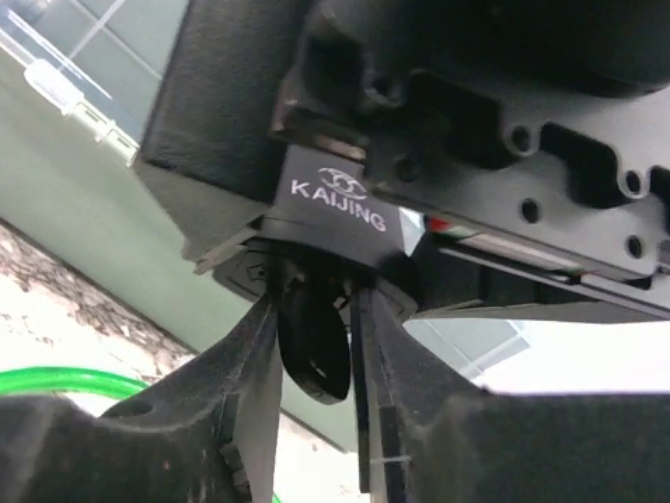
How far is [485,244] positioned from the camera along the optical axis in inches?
3.39

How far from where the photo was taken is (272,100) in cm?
8.4

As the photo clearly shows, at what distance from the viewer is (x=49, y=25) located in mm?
267

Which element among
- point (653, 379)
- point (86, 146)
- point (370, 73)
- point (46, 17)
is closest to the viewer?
point (370, 73)

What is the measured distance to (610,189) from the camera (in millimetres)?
78

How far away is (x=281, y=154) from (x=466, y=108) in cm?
2.8

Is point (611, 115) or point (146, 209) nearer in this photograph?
point (611, 115)

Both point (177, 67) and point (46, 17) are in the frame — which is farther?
point (46, 17)

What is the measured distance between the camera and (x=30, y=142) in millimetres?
297

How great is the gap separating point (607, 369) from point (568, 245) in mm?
837

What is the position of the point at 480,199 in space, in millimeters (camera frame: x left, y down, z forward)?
(-20, -7, 75)

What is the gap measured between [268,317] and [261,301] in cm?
1.1

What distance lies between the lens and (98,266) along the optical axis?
356 millimetres

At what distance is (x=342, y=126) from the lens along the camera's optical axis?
69 mm

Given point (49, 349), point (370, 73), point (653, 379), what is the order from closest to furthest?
point (370, 73), point (49, 349), point (653, 379)

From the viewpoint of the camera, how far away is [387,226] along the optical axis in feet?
0.511

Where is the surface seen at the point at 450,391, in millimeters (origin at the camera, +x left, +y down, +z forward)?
(-17, 20, 79)

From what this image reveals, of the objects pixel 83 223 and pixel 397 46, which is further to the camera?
pixel 83 223

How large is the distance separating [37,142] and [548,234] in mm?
297

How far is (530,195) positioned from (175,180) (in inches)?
2.03

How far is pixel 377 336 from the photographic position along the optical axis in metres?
0.106

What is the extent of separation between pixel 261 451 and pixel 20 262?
0.295 m

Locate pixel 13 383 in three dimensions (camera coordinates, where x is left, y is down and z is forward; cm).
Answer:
(16.2, 6.6, 28.0)
